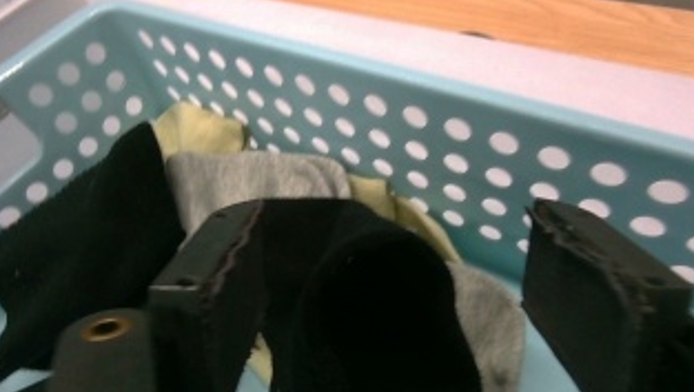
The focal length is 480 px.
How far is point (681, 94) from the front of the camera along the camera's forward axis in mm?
234

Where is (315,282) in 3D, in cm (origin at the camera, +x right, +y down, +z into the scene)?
(-0.6, 1.6, 9.1)

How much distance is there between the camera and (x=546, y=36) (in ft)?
1.009

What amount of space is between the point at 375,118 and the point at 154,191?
0.274ft

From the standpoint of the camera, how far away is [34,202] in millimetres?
216

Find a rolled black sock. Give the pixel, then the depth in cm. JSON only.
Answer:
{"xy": [375, 326], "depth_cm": 9.6}

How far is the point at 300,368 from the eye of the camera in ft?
0.296

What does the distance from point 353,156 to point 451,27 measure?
0.600 ft

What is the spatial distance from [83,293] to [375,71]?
12.9 centimetres

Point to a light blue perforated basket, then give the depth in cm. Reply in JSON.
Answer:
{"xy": [553, 147], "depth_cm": 13.6}

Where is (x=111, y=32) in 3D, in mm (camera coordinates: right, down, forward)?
(-106, -74, 219)

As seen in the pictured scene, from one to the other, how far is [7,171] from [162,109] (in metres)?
0.075

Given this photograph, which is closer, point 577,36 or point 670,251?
point 670,251

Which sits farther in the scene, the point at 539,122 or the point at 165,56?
the point at 165,56

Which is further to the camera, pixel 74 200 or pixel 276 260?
pixel 74 200

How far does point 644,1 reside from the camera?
4.037ft

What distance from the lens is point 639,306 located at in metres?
0.066

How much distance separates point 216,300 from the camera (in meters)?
0.071

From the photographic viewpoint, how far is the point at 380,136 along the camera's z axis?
0.175m
